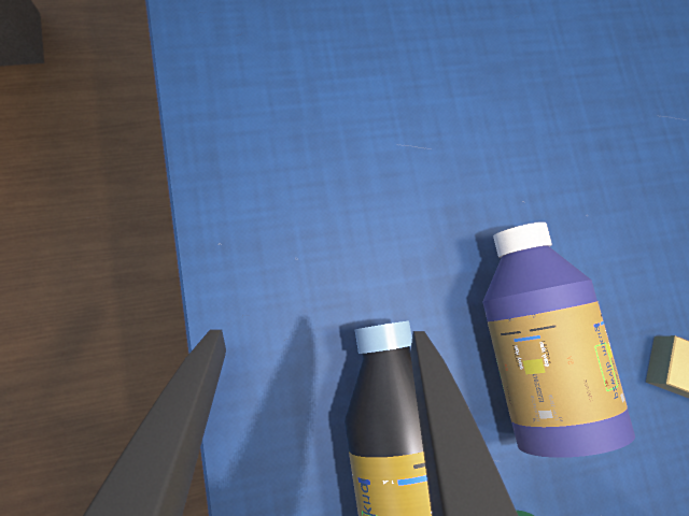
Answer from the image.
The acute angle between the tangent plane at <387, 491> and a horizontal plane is 35 deg.
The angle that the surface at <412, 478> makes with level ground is 8 deg.
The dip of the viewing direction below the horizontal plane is 76 deg.
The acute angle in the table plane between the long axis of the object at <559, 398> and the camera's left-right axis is 79 deg.
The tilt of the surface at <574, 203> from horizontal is 0 deg.
